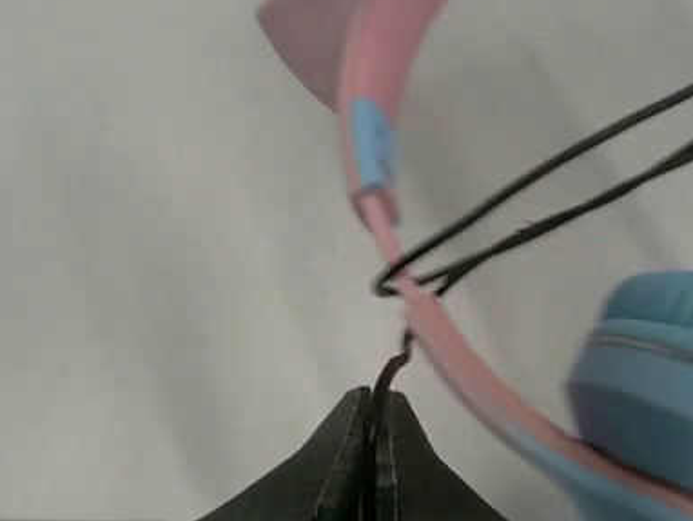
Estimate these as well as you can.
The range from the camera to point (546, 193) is 36.4 cm.
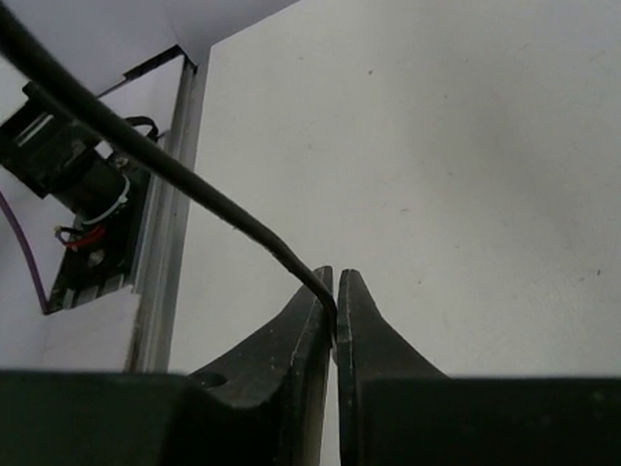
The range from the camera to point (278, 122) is 55.7 cm.
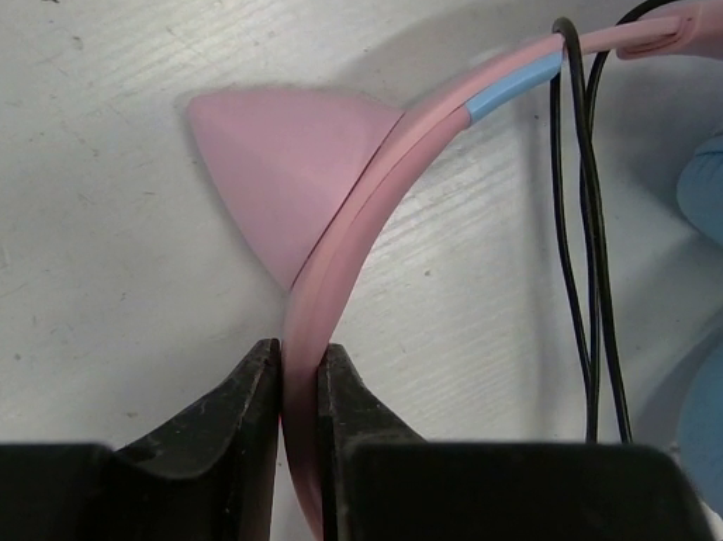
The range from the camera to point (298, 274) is 13.4 cm.
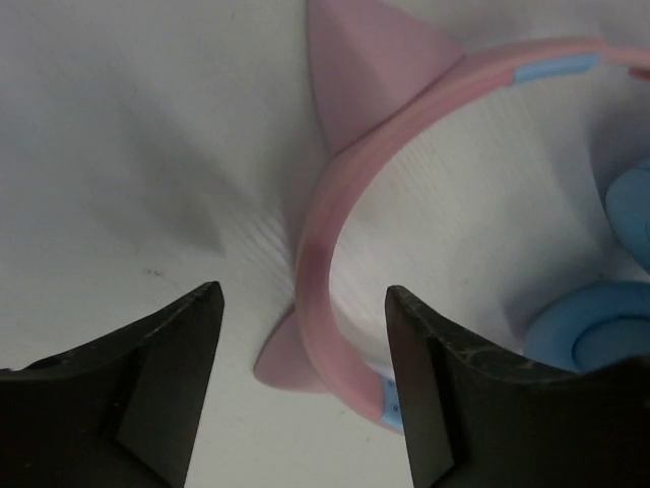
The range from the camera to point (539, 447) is 5.3 cm.
